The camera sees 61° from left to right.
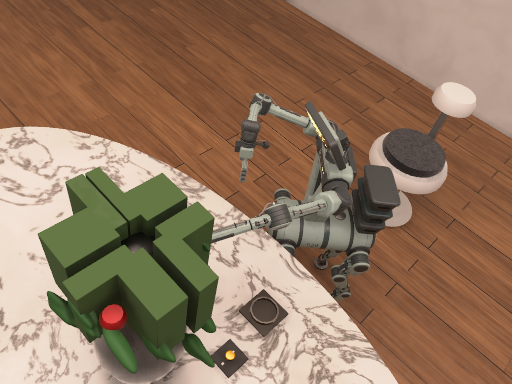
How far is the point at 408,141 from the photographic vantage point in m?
2.868

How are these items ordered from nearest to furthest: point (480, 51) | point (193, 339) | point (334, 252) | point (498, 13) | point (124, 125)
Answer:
point (193, 339), point (334, 252), point (124, 125), point (498, 13), point (480, 51)

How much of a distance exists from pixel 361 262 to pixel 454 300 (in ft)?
3.469

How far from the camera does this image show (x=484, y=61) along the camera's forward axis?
12.958 ft

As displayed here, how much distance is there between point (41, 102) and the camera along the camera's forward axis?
339.1cm

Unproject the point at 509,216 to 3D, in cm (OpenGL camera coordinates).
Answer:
(197.7, -19.1, -340.1)

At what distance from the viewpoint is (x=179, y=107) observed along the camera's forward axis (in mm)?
3618

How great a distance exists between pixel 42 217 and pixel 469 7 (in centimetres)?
383.1

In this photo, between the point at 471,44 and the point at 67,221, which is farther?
the point at 471,44

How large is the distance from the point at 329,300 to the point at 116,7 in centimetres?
398.1

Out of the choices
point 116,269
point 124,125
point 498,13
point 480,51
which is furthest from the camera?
point 480,51

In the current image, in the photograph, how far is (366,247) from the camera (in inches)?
86.65

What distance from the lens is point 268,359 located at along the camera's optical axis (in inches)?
62.40

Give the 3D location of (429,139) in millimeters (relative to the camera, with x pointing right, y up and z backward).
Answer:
(1161, 351, -2919)

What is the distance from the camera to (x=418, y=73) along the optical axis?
444.9 cm

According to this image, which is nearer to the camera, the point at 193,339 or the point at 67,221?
the point at 67,221

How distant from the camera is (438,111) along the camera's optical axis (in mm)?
4197

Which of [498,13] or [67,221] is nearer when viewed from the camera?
[67,221]

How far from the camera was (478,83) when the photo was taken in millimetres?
4076

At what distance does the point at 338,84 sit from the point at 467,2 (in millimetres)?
1288

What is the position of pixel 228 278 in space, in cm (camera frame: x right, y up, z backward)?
(-11.2, -35.2, -177.5)

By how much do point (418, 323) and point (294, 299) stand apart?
1277mm

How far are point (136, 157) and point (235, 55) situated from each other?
2464 mm
